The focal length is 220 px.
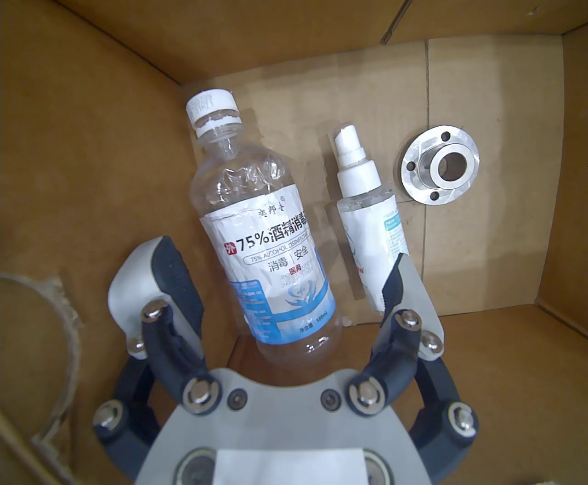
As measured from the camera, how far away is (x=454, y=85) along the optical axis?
0.148 m

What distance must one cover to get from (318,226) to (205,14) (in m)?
0.146

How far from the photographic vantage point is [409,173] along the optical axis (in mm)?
164

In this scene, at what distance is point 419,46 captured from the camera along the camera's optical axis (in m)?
0.143

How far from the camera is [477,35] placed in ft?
0.444

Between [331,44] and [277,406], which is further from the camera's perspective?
[331,44]

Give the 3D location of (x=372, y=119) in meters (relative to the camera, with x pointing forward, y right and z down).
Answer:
(0.160, 0.064, -0.093)

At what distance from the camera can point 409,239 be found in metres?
0.184

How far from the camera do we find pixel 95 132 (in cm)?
9.5

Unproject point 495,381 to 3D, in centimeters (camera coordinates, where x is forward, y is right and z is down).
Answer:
(13.2, 13.8, 9.0)

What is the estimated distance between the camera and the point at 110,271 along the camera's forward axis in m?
0.096

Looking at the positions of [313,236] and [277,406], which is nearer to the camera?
[277,406]

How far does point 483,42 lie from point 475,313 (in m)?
0.218

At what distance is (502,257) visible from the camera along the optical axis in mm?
181

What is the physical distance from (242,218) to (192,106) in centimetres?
7.4

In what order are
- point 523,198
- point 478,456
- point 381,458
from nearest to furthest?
point 381,458
point 478,456
point 523,198

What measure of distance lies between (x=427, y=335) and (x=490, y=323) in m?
0.161

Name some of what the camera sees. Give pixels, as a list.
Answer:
- clear white-capped plastic bottle [249,207]
